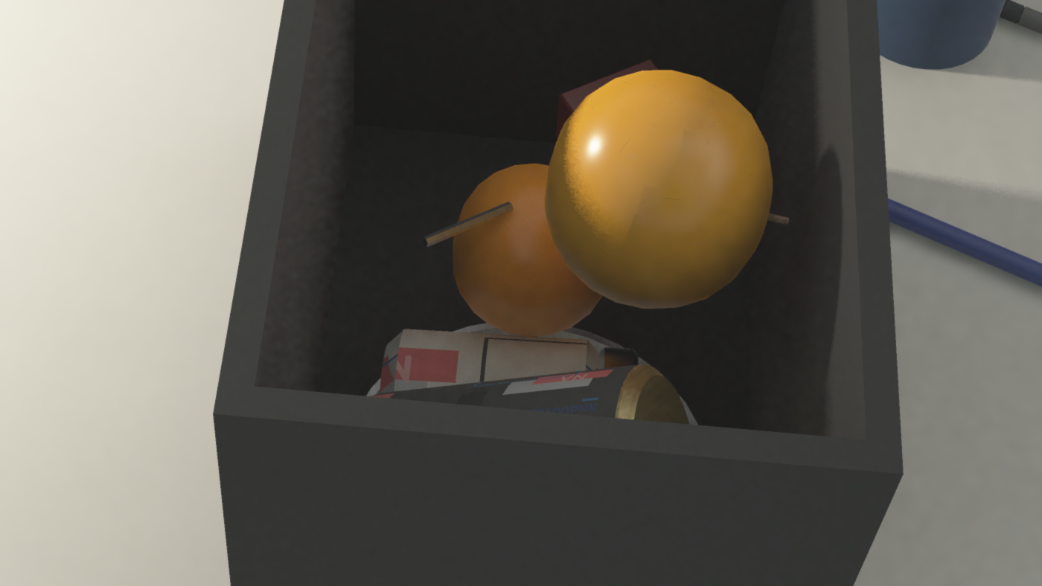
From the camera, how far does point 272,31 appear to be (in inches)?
37.91

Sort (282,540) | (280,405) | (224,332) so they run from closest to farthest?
1. (280,405)
2. (282,540)
3. (224,332)

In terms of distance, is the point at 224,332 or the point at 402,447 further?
the point at 224,332

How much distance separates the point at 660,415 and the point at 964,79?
0.357 m

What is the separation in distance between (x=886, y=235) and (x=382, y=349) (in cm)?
28.4

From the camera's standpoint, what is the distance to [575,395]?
2.235 ft

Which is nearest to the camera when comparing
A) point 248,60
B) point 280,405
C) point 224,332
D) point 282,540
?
point 280,405

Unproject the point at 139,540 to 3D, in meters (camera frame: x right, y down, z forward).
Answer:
(-0.151, 0.098, 0.806)

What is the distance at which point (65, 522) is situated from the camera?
808 mm

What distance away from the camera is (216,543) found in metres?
0.807

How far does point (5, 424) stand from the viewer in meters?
0.831

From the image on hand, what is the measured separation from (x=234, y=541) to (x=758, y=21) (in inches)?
13.51

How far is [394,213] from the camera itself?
2.962 feet

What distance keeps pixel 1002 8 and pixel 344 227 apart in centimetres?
34.5

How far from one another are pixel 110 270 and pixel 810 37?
31.8cm

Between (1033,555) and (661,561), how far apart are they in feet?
0.819

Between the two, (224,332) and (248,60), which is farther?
(248,60)

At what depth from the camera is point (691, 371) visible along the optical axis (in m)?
0.866

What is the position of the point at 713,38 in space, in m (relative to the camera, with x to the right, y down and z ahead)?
(0.082, -0.109, 0.869)

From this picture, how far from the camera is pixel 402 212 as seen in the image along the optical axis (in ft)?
2.964

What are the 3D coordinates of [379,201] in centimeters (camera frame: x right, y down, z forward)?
(-6.3, -4.0, 90.6)

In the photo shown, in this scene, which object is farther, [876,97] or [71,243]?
[71,243]

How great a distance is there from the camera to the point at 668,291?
0.683 meters
